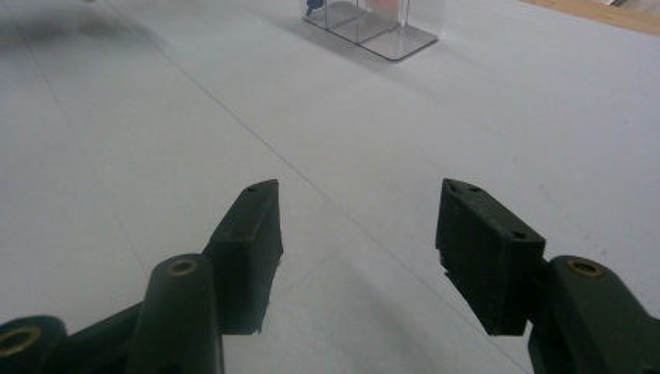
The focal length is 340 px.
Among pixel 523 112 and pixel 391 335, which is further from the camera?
pixel 523 112

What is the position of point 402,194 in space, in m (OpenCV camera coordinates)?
(0.039, 0.004, 0.181)

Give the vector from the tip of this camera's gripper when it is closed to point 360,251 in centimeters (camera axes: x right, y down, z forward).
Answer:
(0.6, 2.4, 4.8)

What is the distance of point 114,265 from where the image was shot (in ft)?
0.533

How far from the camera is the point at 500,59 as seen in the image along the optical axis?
0.862 feet

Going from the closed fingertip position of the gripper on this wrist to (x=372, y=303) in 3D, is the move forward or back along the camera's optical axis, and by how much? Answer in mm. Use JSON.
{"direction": "forward", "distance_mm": 31}

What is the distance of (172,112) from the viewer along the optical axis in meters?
0.243

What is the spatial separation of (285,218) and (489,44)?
23.0 cm

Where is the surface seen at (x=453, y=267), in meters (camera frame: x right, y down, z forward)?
(0.033, 0.021, 0.090)

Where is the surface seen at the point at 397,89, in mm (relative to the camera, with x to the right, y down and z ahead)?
(49, -70, 244)

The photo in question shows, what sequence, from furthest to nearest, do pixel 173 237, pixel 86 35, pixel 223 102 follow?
pixel 86 35
pixel 223 102
pixel 173 237

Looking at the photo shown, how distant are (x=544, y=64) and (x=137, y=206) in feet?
0.972

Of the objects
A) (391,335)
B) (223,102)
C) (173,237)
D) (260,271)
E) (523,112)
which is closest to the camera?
(260,271)

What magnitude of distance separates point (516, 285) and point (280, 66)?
9.86 inches

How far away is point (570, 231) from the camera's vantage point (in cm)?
16.0

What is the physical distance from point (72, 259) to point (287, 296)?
111 millimetres

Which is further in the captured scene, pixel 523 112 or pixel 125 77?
pixel 125 77

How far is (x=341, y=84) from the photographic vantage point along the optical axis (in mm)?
253

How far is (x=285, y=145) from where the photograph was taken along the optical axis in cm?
21.2

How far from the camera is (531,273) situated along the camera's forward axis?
0.226 feet

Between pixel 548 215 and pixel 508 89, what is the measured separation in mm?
110

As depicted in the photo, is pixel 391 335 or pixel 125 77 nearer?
pixel 391 335

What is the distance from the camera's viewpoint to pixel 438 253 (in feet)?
0.517

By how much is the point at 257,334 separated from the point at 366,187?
9.1 cm

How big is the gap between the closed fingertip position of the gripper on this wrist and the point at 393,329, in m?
0.058

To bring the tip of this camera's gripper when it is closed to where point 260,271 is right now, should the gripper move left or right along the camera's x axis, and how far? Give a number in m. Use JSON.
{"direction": "left", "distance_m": 0.025}

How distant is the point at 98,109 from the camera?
0.252 m
